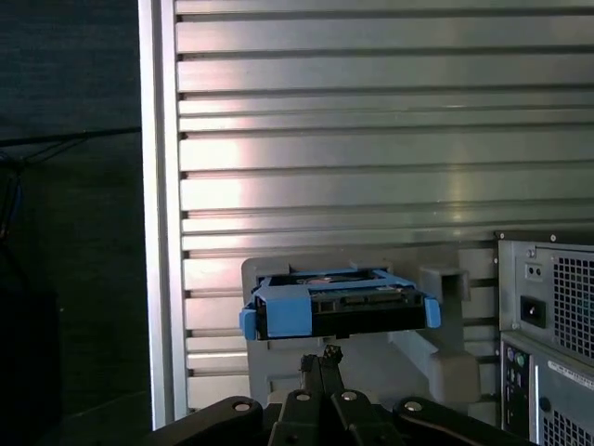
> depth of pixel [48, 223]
116.8 centimetres
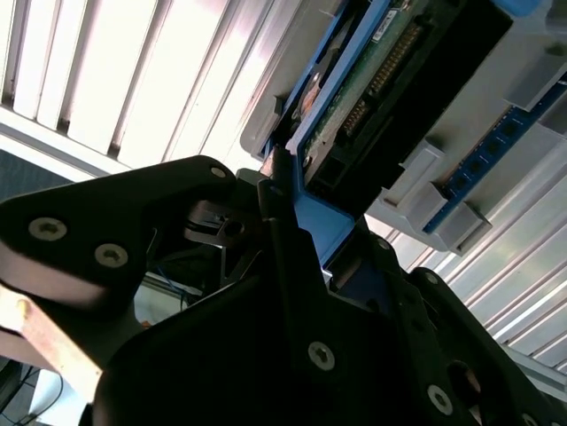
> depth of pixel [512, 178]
27.2 centimetres
